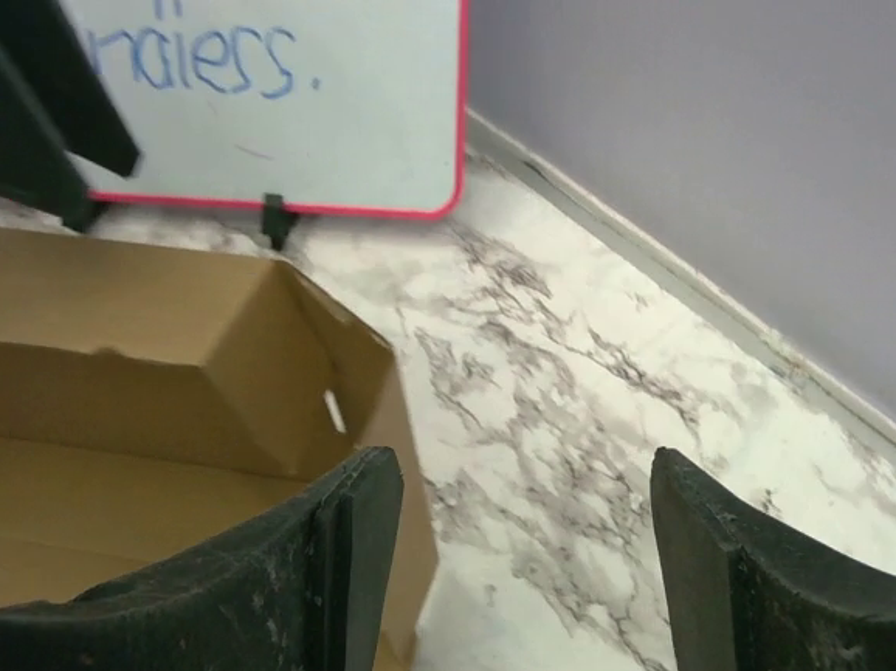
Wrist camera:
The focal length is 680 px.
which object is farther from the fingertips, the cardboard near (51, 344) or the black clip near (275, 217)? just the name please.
The black clip.

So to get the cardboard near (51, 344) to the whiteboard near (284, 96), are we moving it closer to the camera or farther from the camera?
Farther.

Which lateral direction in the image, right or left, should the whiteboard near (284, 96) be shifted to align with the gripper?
Right.

